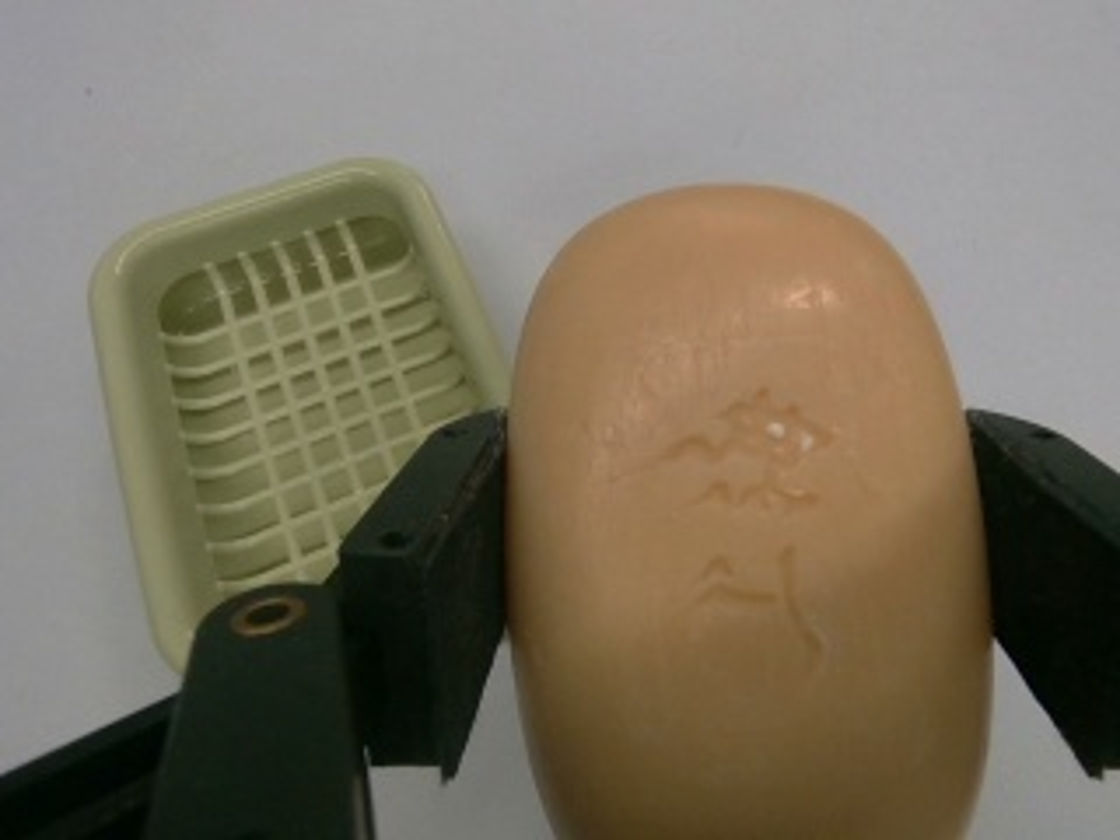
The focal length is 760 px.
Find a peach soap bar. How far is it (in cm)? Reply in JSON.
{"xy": [754, 635], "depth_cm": 7.4}
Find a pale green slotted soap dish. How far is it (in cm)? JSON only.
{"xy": [299, 344], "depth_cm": 19.5}
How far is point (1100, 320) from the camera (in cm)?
22.1
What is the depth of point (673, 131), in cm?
24.5
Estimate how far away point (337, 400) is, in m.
0.19
